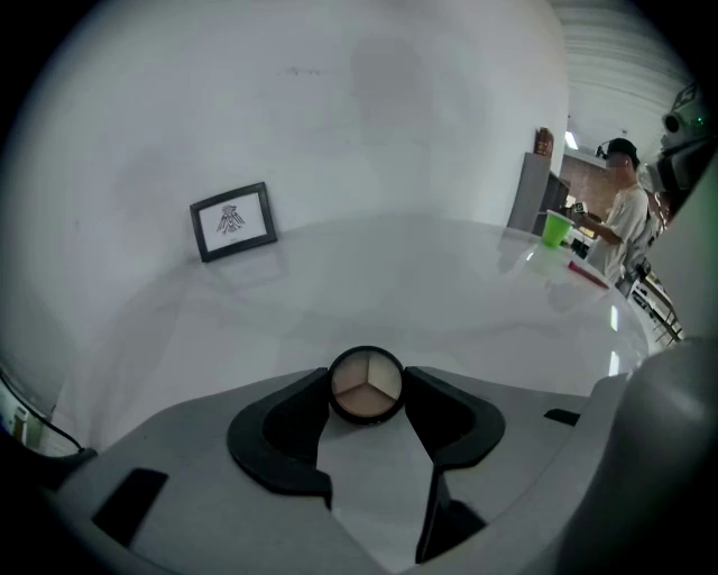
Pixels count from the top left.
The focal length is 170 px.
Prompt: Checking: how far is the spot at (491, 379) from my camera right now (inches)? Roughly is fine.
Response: 4

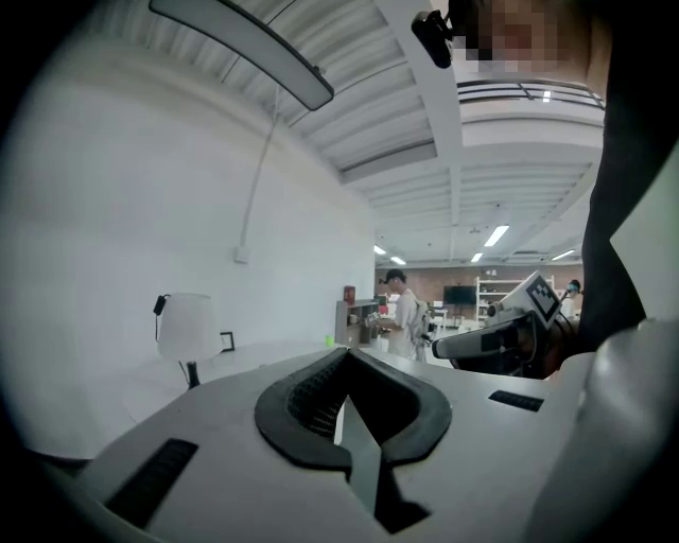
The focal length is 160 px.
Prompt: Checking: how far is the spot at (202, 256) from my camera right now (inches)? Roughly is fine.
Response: 28

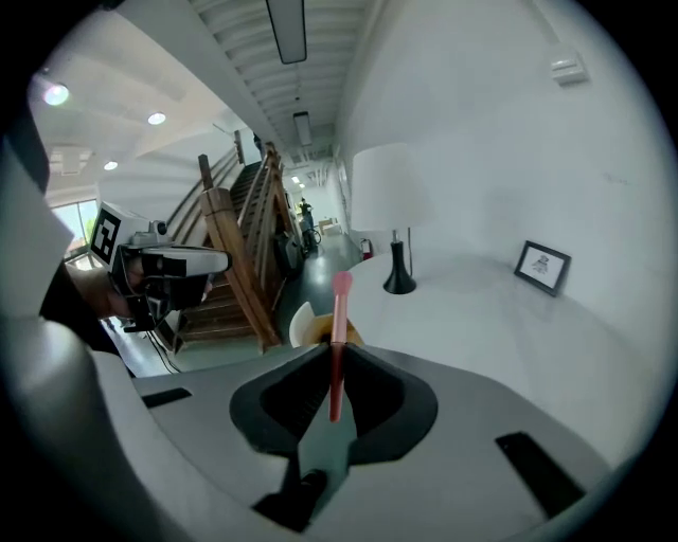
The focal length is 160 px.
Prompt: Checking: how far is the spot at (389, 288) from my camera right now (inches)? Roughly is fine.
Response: 17

